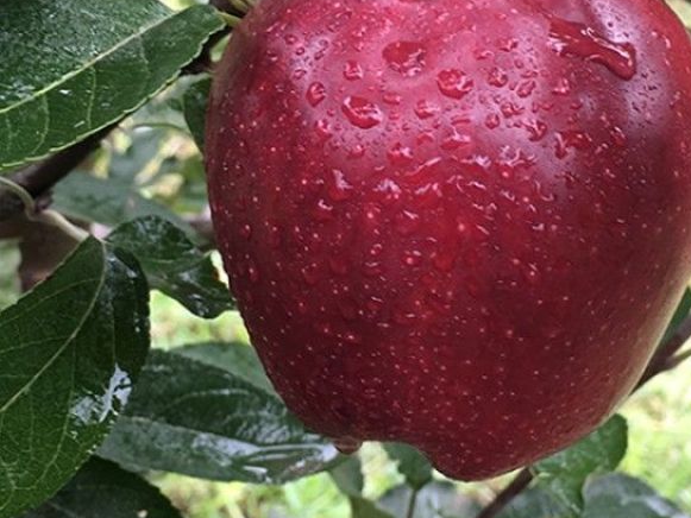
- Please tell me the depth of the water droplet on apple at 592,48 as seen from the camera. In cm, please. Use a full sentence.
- From the viewpoint of this photo, the water droplet on apple at 592,48 is 31.6 cm away.
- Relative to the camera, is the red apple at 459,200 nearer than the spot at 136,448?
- Yes.
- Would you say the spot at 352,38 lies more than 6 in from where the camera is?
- Yes.
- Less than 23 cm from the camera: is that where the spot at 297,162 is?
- No.
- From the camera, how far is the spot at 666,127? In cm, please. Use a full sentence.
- The z-distance from the camera to the spot at 666,127 is 32.1 cm.
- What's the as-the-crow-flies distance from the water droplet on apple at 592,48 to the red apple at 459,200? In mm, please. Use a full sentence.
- The water droplet on apple at 592,48 and the red apple at 459,200 are 33 mm apart.
